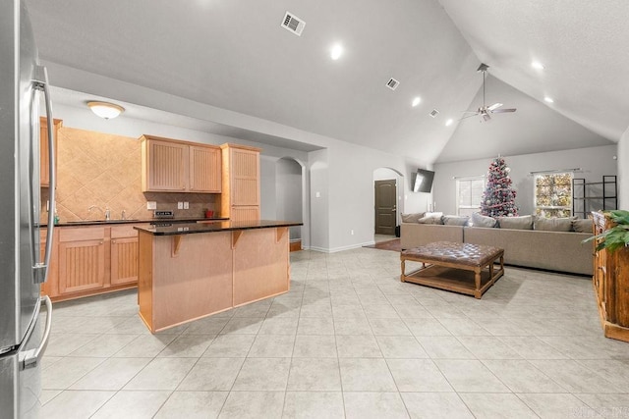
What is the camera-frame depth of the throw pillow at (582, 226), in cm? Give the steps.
Opposite edges: (572, 225), (593, 225)
Real size across the view ~ 31.0 cm
Size in pixels = 593 - 572 = 21 px
Focal length ~ 270 px
Depth = focal length * real size / size in pixels = 270 * 31.0 / 21 = 398.6 cm
